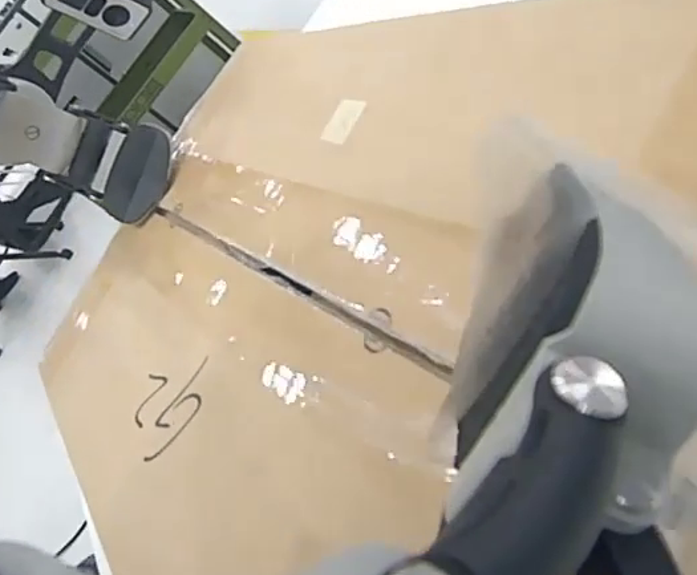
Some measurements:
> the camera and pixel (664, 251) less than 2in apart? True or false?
false
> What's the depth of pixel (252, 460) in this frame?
Pixel (252, 460) sits about 21cm away.
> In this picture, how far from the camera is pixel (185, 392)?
That's 25cm.
